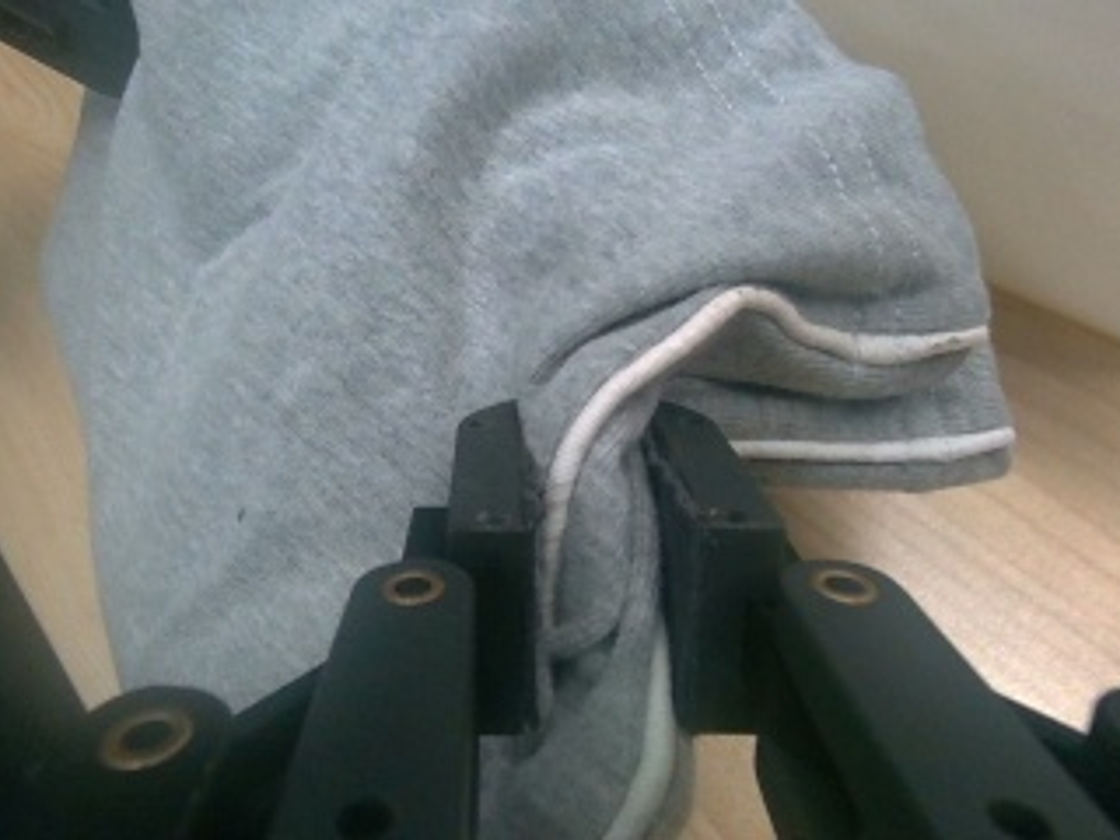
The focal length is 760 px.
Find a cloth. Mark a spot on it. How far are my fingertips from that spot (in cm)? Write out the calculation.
Where the fingertips would meet: pixel (573, 463), depth ≈ 11.2 cm
Cloth: pixel (428, 208), depth ≈ 10.7 cm
Forward = object depth − fingertip depth = 10.7 − 11.2 = -0.5 cm
Right of the fingertips ≈ -2.1 cm
Down from the fingertips ≈ -3.6 cm
Total distance = √(forward² + right² + down²) = √((-0.5)² + (-2.1)² + (-3.6)²) = 4.2 cm
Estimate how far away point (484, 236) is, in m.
0.106
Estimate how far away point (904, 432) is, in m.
0.101
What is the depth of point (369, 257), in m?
0.107
